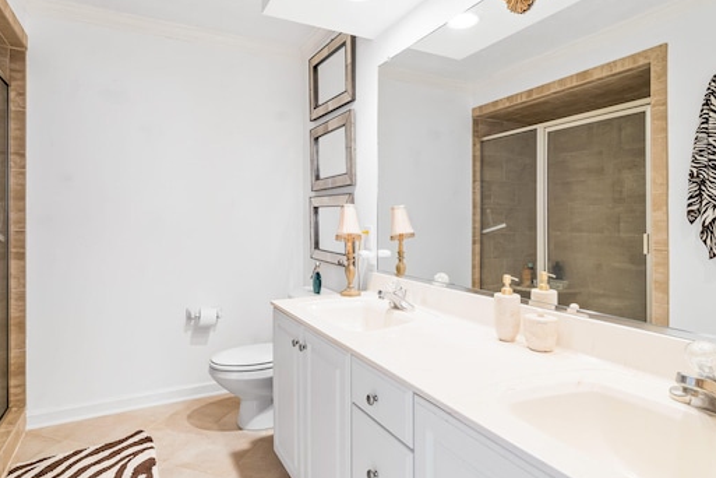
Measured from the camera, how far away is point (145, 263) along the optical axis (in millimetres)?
2534

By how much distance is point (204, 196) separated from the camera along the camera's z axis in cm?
269

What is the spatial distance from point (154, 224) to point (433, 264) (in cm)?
176

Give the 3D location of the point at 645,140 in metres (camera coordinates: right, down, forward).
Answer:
(0.74, -0.26, 1.11)

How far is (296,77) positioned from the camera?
2.94 m

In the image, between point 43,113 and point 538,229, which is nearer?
point 538,229

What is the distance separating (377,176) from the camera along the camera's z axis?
7.04 ft

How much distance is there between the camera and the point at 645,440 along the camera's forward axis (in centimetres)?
94

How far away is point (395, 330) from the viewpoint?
1531 millimetres

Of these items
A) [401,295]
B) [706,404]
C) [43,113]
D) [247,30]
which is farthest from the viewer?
[247,30]

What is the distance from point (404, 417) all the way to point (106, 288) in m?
2.14

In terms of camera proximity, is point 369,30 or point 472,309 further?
point 369,30

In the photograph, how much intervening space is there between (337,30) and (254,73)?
0.95 metres

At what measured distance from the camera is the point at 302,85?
2966 mm

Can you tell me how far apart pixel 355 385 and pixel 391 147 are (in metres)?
1.20

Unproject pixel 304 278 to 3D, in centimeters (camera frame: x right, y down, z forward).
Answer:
(-39, 29, 304)

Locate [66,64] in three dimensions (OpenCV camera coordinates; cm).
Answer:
(-168, -100, 226)

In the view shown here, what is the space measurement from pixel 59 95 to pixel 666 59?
2766 mm

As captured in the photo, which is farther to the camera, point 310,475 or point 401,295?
point 401,295

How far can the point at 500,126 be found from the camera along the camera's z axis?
1.55 m

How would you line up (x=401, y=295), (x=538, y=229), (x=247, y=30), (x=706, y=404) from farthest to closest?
(x=247, y=30) → (x=401, y=295) → (x=538, y=229) → (x=706, y=404)

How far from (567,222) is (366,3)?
1.27m

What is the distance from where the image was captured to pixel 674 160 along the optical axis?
1.07m
